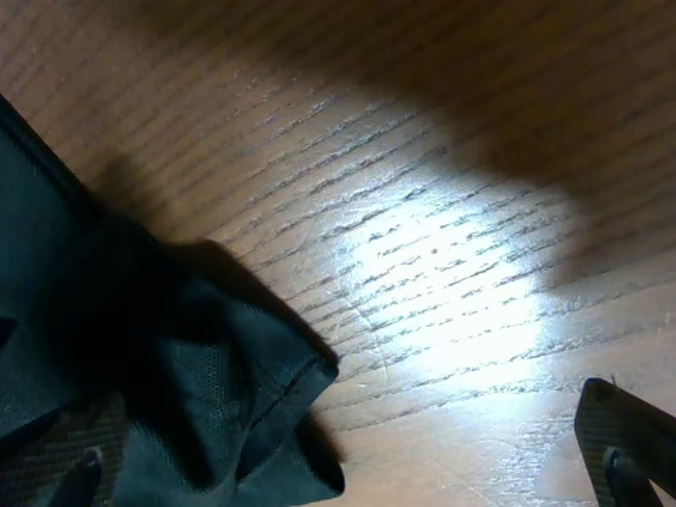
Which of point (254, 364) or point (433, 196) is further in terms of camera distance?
point (254, 364)

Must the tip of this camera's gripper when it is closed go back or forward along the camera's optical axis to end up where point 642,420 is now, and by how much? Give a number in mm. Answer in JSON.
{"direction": "back", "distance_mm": 19}

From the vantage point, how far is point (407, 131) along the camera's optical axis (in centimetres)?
9.9

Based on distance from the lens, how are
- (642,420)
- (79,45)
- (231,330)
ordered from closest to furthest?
1. (642,420)
2. (79,45)
3. (231,330)

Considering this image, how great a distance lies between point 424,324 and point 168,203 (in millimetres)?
74

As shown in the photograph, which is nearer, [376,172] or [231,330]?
[376,172]

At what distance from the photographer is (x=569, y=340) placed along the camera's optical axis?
11.6cm

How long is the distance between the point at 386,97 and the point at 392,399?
8.8 centimetres

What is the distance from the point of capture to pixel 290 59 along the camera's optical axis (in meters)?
0.096

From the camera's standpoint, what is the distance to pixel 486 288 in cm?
11.4

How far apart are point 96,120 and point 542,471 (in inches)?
6.36

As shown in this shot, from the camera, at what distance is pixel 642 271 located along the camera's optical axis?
0.104m

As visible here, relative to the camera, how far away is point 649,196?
96 mm

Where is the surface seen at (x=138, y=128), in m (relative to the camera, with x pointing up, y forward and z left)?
(0.030, 0.110, 0.048)

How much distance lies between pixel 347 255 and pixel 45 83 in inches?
3.26

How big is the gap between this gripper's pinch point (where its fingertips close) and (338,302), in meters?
0.036

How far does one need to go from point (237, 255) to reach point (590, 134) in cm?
8.8

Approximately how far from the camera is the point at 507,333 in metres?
0.119

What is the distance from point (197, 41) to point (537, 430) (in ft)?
0.449

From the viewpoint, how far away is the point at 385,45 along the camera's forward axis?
0.299 ft

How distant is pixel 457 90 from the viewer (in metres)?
0.093

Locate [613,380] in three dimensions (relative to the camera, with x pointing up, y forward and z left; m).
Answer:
(-0.034, 0.120, -0.074)

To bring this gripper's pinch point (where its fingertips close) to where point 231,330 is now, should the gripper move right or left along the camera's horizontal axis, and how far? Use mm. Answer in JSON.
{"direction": "left", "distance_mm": 31}

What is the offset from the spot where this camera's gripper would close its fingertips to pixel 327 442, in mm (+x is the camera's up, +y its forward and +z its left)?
(-29, 58, 5)

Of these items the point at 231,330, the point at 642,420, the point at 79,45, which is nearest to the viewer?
the point at 642,420

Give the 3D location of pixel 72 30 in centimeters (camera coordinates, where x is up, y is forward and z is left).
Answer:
(4.9, 10.1, 5.9)

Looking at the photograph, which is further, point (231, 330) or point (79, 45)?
point (231, 330)
